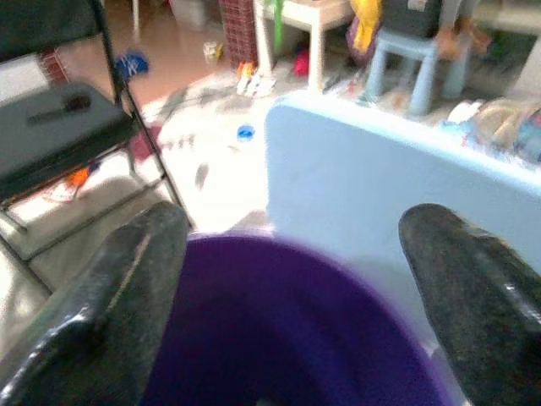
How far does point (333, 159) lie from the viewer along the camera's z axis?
1.090 ft

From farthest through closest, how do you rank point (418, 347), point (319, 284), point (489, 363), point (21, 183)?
point (21, 183)
point (319, 284)
point (418, 347)
point (489, 363)

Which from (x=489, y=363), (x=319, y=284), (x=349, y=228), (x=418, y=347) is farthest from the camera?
(x=349, y=228)

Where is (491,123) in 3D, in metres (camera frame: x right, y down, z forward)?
(0.605, -0.204, 0.922)

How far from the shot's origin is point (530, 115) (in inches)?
39.95

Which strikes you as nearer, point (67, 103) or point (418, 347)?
point (418, 347)

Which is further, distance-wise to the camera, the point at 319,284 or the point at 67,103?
the point at 67,103

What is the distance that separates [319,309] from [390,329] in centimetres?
7.5

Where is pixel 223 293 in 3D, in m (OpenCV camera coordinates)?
(-0.041, 0.086, 0.307)

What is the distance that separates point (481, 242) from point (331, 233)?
0.306 metres

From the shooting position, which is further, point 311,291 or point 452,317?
point 311,291

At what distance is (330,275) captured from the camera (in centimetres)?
24.9

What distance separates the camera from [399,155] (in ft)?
0.924

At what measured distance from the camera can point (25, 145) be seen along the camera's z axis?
82.1 cm

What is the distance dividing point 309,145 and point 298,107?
39 millimetres

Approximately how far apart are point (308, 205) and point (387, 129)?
13.1 centimetres

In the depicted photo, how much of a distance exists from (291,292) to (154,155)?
2.531 feet

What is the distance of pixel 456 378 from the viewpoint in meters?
0.078

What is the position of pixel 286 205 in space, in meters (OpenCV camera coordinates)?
(0.020, 0.008, 0.409)

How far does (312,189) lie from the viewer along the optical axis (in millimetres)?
368

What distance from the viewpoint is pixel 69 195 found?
4.096ft

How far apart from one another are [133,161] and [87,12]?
645 millimetres

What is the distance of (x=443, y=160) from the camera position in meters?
0.259
